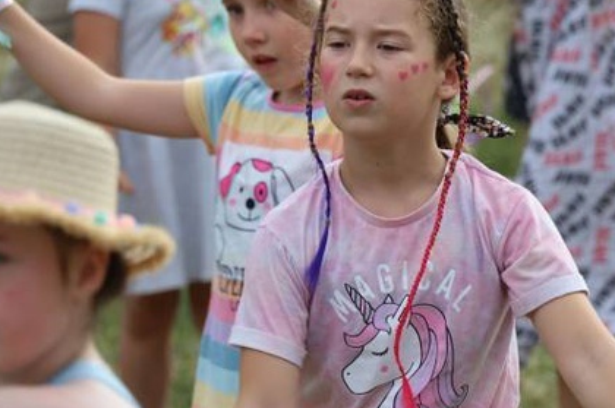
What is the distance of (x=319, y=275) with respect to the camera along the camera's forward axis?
6.33 m

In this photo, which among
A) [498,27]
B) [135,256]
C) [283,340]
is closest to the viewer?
[135,256]

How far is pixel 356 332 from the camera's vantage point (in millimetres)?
6340

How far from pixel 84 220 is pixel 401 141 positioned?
1.52 m

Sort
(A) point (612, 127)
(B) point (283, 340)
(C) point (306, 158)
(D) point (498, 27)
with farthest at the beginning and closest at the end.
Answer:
(D) point (498, 27) → (A) point (612, 127) → (C) point (306, 158) → (B) point (283, 340)

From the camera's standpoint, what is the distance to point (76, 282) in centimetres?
501

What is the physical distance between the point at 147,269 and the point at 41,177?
39 centimetres

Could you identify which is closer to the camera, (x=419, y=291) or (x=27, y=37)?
(x=419, y=291)

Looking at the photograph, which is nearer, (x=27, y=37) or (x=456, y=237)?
(x=456, y=237)

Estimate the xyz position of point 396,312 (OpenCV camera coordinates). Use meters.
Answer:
(0.13, 0.16, 6.30)

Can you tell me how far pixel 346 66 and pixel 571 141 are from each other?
3074mm

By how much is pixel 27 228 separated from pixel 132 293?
5678mm

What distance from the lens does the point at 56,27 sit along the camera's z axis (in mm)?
13027

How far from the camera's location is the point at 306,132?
750 centimetres

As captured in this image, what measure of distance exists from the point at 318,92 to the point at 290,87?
149 millimetres

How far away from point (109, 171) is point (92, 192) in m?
0.07

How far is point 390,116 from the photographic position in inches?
245

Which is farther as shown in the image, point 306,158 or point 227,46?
point 227,46

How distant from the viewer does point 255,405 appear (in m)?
6.08

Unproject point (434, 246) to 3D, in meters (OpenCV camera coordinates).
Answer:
(0.19, 0.06, 6.28)

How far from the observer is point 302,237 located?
633 centimetres

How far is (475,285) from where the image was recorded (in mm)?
6298

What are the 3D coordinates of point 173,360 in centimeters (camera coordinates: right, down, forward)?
(-37, 44, 1187)
